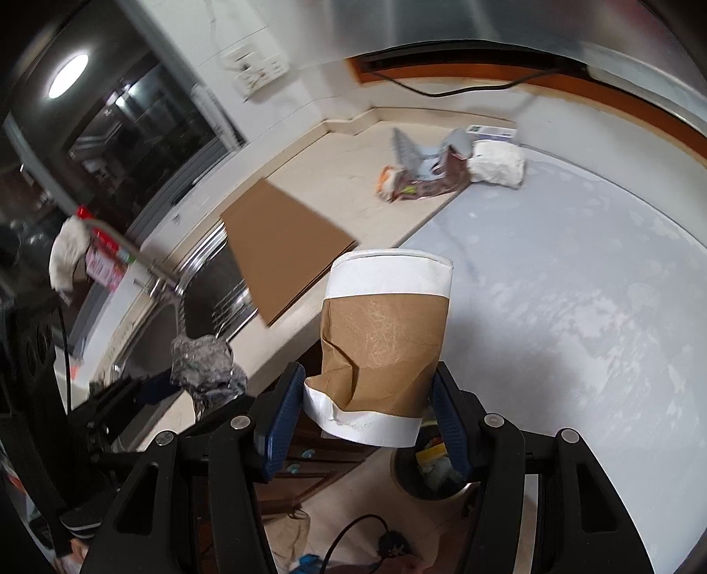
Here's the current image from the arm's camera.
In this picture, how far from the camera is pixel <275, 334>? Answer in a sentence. Measured from the camera, pixel <275, 334> is 13.0 in away.
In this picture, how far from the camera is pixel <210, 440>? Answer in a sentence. Measured from the camera, pixel <210, 440> is 2.5 in away.
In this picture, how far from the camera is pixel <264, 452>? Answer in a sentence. Measured from the camera, pixel <264, 452> is 2.6 in away.
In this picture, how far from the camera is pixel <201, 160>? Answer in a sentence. Measured from the camera, pixel <201, 160> is 24.0 in away.
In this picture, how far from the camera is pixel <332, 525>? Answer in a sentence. Measured from the camera, pixel <332, 525> is 31.2 in away.
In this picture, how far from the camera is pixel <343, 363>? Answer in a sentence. Measured from the camera, pixel <343, 363> is 4.0 in away.
